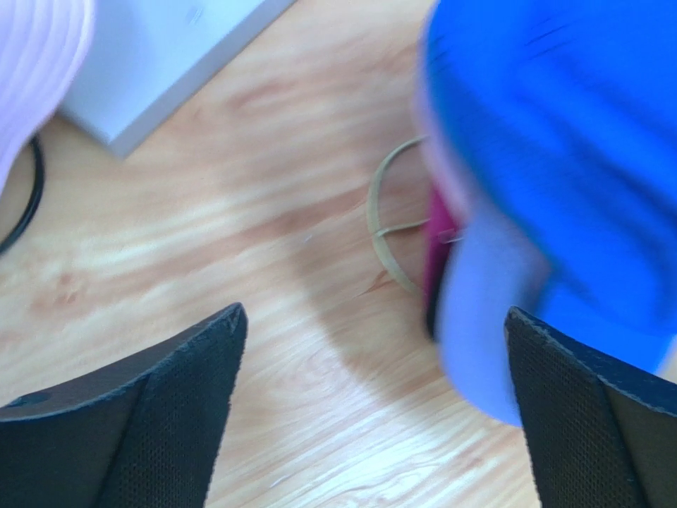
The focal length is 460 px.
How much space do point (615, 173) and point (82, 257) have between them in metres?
0.282

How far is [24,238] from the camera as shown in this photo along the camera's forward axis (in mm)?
279

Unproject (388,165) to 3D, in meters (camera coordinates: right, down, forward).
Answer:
(0.040, -0.069, 0.358)

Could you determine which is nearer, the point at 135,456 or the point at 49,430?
the point at 49,430

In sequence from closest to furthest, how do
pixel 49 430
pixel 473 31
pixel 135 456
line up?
pixel 49 430 → pixel 135 456 → pixel 473 31

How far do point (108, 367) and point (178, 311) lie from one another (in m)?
0.200

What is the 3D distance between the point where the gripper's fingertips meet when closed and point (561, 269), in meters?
0.073

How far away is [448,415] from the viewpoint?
317mm

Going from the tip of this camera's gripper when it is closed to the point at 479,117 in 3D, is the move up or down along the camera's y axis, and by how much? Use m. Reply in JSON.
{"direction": "up", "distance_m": 0.066}

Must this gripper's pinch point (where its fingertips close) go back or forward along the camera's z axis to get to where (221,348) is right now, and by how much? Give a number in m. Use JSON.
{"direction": "back", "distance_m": 0.021}

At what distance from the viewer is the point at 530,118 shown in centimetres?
14.3

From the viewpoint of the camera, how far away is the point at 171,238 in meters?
0.301

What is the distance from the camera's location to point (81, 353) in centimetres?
27.1

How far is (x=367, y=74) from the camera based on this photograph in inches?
14.77

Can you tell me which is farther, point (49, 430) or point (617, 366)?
point (617, 366)

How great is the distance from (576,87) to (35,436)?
15.3 cm

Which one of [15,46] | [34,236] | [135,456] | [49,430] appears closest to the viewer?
[49,430]

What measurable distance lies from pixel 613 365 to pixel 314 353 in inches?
9.07

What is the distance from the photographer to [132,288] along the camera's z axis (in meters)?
0.287

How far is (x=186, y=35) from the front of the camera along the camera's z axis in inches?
12.55

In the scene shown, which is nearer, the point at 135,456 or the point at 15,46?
the point at 135,456

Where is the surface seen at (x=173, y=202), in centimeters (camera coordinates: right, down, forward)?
(-10.7, -3.4, 30.7)

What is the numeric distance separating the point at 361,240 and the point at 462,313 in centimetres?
13.7

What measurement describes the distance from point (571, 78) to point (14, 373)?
0.986 ft

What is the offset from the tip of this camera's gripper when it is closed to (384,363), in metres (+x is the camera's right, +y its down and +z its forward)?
(0.021, 0.056, 0.166)

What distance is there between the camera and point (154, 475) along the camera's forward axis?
0.301 ft

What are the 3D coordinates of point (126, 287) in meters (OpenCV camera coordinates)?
(-0.127, 0.020, 0.286)
